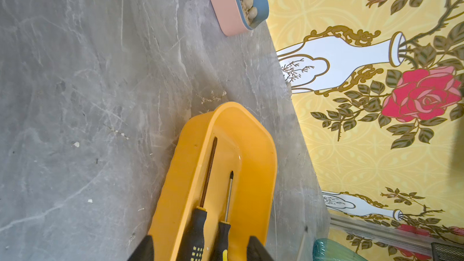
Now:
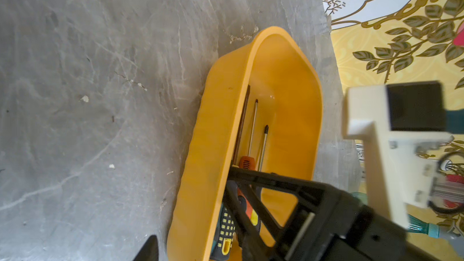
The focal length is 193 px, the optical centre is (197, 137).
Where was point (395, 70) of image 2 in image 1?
[345, 130]
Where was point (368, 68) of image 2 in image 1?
[323, 126]
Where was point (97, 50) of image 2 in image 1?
[91, 108]
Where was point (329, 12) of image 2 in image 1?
[289, 80]
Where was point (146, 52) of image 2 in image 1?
[130, 109]
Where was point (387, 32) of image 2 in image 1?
[334, 100]
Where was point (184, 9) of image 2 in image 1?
[165, 79]
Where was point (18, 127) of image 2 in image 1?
[19, 164]
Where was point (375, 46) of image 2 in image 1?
[327, 109]
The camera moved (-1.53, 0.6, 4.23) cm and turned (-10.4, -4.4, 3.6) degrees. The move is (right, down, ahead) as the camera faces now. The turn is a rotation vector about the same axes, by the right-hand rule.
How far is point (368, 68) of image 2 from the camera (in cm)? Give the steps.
Same point in image 1: (323, 126)
Lens distortion: small
With the camera's turn undone = (323, 126) rotated by (10.4, 4.4, -3.6) degrees = (348, 79)
Disparity in x = 348 − 368 = -20 px
Pixels from centre = 348 − 197 = 151 px
Depth = (focal length × move right − pixels from centre × move ahead) / disparity = (193 × (-1.53) − 151 × 4.23) / (-20) = (-295.29 − 638.73) / (-20) = -934.02 / (-20) = 46.7 cm
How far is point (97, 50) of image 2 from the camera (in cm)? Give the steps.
Same point in image 1: (91, 108)
Lens distortion: small, but non-square pixels can throw off triangulation
Depth by eye ≈ 13.8 cm
